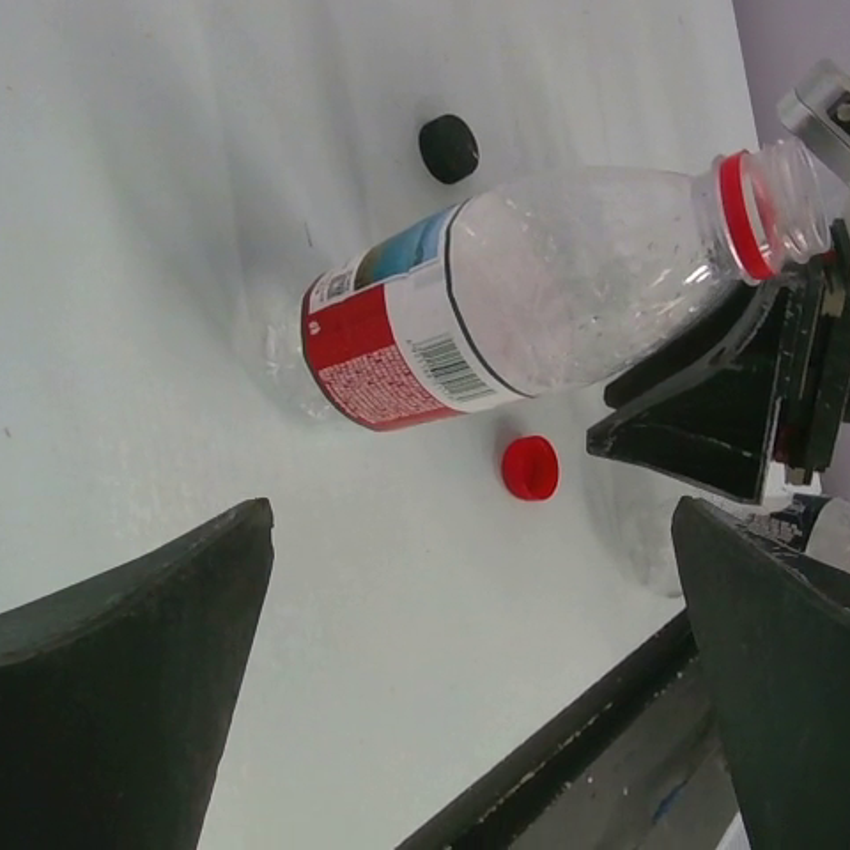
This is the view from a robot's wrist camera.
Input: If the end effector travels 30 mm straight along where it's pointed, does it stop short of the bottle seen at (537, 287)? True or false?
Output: True.
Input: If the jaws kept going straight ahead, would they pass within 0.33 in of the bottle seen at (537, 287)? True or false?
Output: False.
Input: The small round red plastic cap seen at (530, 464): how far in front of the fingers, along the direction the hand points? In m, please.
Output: 0.126
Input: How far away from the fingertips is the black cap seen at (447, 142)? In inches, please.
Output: 9.0
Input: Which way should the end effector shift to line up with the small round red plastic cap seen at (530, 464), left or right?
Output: right
